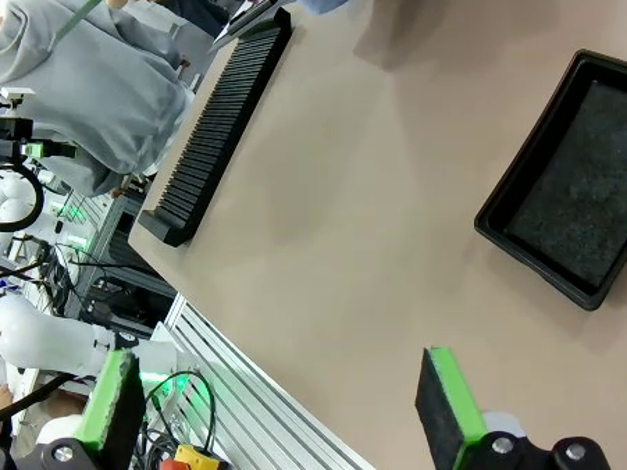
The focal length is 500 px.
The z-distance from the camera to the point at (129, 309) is 249 centimetres.
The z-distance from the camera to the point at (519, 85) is 46 centimetres.
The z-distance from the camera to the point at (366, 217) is 56 centimetres.
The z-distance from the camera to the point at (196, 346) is 100 centimetres.
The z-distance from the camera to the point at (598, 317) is 33 centimetres.
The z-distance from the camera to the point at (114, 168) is 160 centimetres.
